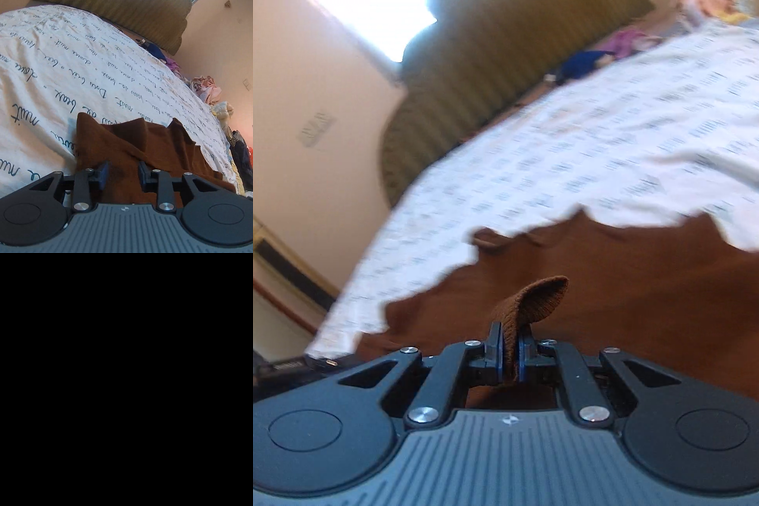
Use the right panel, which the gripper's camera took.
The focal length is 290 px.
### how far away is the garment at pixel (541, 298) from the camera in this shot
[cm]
14.5 centimetres

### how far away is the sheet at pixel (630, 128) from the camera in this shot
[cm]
35.9 centimetres

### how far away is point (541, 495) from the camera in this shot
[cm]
3.4 centimetres

